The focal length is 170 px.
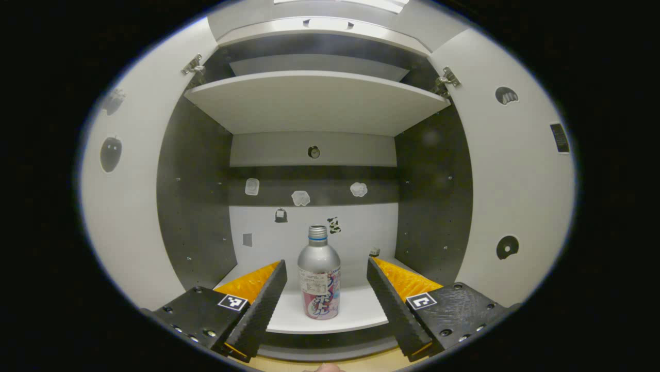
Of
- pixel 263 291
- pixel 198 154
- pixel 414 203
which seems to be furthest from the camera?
pixel 414 203

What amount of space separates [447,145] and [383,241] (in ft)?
1.10

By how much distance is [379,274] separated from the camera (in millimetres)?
108

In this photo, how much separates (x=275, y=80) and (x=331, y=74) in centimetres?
8.2

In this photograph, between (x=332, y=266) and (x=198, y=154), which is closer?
(x=332, y=266)

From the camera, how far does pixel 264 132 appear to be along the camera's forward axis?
38.7 cm

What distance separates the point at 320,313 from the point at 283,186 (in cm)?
33.0

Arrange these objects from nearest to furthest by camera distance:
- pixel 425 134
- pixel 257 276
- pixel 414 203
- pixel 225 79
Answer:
pixel 257 276, pixel 225 79, pixel 425 134, pixel 414 203

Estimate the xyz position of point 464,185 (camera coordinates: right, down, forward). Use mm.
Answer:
(233, -7, 216)

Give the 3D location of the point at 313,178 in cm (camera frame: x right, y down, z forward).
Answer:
(-4.2, -2.9, 41.5)

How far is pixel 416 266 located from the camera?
327 millimetres

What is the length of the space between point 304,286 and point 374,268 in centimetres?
12.6

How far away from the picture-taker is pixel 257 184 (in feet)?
1.28

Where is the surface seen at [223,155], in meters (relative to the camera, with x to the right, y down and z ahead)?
(-0.261, -0.091, 0.336)

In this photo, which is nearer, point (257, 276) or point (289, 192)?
point (257, 276)

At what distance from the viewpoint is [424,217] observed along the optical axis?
33.2 cm

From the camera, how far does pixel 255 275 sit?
0.11m

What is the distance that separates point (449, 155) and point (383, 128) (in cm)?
20.5

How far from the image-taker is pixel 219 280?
257 mm

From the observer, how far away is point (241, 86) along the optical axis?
0.583 feet

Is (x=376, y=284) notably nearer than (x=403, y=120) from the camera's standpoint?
Yes

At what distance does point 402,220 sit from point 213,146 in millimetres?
521

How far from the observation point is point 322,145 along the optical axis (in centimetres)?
42.1
